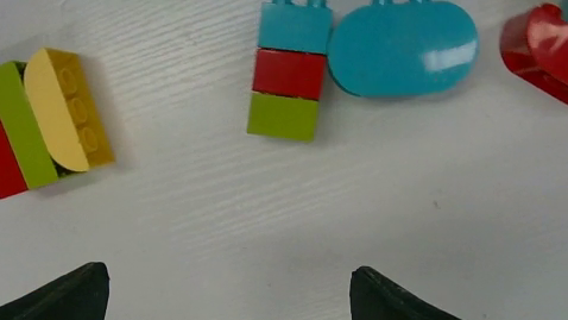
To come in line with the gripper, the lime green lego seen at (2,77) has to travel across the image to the right.
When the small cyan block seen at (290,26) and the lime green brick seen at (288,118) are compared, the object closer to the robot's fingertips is the lime green brick.
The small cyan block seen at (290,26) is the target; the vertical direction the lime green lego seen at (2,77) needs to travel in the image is up.
